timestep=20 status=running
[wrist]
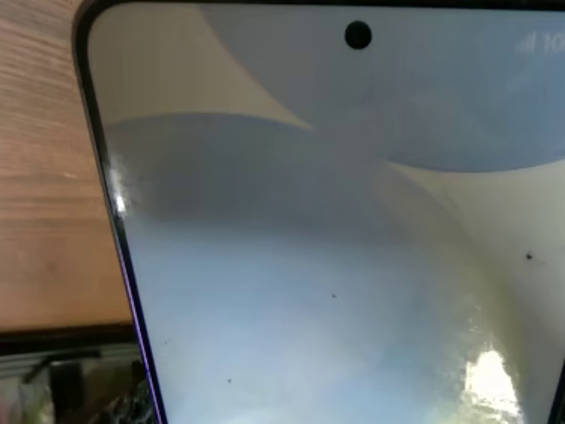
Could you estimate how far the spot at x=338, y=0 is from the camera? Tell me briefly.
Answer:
It's about 6.1 cm away.
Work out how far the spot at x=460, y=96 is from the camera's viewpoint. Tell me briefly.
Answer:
Approximately 6.2 cm.
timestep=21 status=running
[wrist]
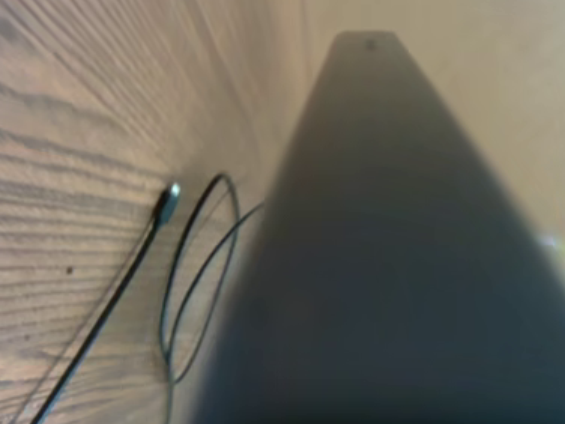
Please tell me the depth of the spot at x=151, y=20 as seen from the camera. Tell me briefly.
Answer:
27.0 cm or so.
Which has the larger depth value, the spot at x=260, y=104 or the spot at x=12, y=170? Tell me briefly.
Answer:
The spot at x=260, y=104 lies farther out.
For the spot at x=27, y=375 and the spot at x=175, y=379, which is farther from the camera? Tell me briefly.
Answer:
The spot at x=175, y=379 is more distant.
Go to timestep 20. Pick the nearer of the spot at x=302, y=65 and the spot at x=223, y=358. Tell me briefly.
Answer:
That's the spot at x=302, y=65.
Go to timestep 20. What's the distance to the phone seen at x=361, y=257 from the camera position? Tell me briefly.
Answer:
Its depth is about 7.4 cm.
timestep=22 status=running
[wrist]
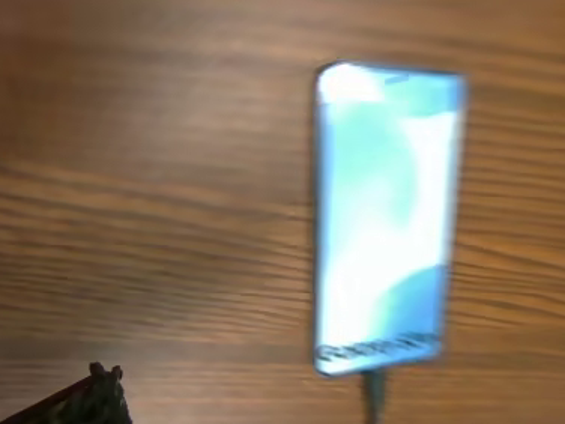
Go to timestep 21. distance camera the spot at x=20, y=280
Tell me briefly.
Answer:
The depth is 23.3 cm.
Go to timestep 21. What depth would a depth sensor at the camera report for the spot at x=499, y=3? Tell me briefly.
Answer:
The camera is 44.5 cm from the spot at x=499, y=3.
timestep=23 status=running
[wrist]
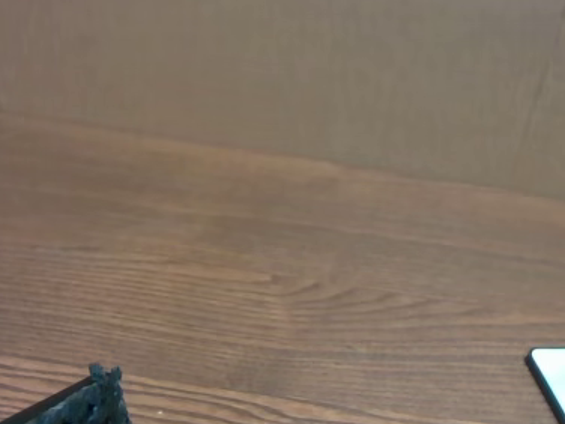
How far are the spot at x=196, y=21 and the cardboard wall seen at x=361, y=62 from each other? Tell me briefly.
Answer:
Roughly 19.9 cm in a straight line.
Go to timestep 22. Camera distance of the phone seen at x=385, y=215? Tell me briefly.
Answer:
24.4 cm, roughly.
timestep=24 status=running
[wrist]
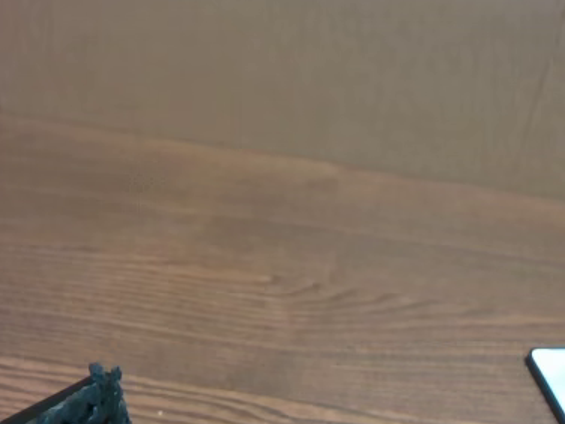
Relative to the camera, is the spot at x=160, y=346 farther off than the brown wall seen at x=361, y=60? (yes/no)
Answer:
No.
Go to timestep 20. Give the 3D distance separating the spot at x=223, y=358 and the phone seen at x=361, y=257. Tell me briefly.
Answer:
I'd say 3.1 cm.
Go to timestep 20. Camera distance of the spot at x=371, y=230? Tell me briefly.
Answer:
7.2 cm.
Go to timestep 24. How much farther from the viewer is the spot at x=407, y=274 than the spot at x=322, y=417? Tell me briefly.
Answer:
The spot at x=407, y=274 is farther by 13.1 cm.
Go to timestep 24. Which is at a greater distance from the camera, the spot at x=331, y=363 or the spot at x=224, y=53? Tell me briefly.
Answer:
The spot at x=224, y=53, I'd say.
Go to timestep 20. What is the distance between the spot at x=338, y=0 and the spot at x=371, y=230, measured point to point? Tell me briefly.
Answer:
approx 3.2 cm
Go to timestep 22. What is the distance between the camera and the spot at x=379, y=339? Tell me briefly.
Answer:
25.7 cm, roughly.
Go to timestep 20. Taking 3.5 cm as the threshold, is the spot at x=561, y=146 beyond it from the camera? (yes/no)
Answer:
Yes.
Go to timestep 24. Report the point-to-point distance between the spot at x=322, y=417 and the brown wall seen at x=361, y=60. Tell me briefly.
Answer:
About 42.0 cm, straight-line.
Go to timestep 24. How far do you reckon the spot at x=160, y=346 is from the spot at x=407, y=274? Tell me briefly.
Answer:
Around 21.0 cm.
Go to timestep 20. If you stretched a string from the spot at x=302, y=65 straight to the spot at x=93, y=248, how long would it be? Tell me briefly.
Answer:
They're about 29.2 cm apart.
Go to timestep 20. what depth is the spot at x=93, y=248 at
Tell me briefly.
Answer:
Somewhere near 32.7 cm.
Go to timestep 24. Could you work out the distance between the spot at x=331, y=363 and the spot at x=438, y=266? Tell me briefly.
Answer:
Approximately 16.0 cm.
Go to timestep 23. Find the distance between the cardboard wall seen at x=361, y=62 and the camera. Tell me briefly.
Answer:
57.3 cm, roughly.
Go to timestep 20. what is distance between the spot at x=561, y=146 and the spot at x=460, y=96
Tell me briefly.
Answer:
Best guess: 1.5 cm.
